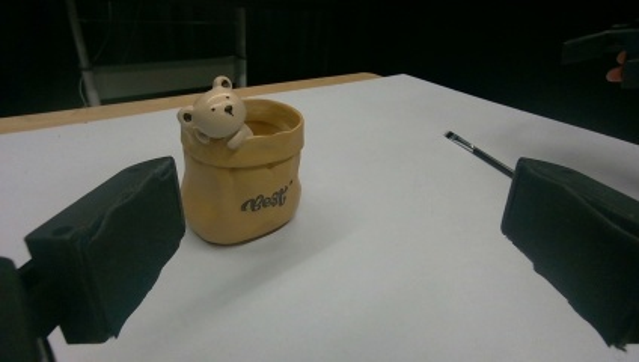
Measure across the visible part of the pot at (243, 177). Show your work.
Actual span ≈ 7.3 cm
Edge pixels: (184, 162), (300, 156)
Span in the image = √((300 - 184)² + (162 - 156)²) = 116 px
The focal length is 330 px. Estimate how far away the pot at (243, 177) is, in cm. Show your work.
Distance from the camera = focal length × actual span / span in the image = 330 × 7.3 / 116 = 20.8 cm
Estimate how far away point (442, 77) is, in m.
1.013
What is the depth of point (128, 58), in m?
1.539
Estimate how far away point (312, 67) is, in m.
2.452
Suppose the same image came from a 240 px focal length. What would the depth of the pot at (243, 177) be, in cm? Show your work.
Distance from the camera = focal length × actual span / span in the image = 240 × 7.3 / 116 = 15.1 cm
